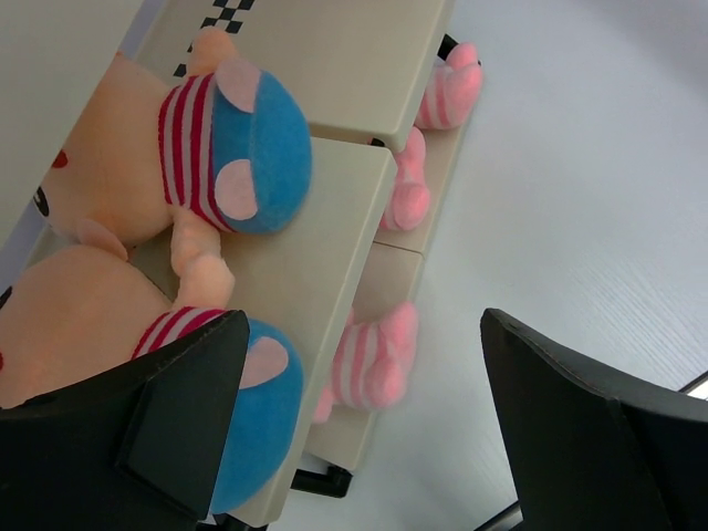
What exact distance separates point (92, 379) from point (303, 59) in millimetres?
284

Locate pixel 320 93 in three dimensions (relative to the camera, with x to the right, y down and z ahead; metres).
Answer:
(-0.028, -0.120, 0.300)

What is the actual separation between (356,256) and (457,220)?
261 mm

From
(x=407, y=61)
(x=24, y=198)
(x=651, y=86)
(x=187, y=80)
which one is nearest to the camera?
(x=24, y=198)

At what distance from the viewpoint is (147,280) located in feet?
0.761

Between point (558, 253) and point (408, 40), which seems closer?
point (408, 40)

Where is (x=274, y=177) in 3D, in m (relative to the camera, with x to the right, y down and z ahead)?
(-0.045, -0.047, 0.229)

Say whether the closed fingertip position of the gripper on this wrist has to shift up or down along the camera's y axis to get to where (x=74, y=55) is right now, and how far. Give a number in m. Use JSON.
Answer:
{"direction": "up", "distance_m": 0.056}

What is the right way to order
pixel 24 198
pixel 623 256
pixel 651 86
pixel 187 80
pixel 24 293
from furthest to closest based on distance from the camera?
1. pixel 651 86
2. pixel 623 256
3. pixel 187 80
4. pixel 24 293
5. pixel 24 198

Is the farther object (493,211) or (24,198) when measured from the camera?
(493,211)

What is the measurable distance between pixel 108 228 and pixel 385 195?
6.36 inches

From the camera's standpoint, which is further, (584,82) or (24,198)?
(584,82)

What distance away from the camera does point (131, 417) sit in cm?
8.3

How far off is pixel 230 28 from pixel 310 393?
292 mm

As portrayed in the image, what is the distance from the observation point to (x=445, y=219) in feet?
1.621

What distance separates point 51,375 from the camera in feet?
0.583

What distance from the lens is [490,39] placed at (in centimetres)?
55.5

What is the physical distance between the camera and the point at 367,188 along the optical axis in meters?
0.268

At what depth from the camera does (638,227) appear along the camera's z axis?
44.2cm

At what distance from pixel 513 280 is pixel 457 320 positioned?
73 mm

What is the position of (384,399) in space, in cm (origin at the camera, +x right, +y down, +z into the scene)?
(2.0, 11.0, 35.4)

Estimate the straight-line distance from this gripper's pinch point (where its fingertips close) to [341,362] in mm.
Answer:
238

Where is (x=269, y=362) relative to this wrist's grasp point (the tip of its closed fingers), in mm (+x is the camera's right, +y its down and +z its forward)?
(-39, 22, 33)

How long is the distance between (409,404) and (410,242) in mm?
170

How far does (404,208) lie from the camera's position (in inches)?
16.17

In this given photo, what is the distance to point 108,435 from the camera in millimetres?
76

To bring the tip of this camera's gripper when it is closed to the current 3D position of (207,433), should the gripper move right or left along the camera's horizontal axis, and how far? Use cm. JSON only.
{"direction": "left", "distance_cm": 4.2}
